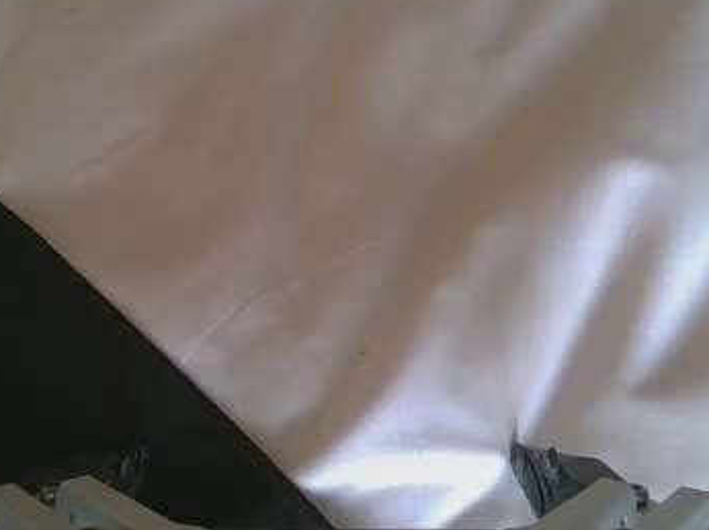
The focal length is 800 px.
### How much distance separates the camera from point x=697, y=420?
20.8 cm

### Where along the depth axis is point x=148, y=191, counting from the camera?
26.0 cm

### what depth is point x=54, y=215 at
26.0 cm

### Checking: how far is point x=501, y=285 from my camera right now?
23.0 cm

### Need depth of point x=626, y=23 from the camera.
27.1 cm

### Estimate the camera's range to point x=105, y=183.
26.4 cm

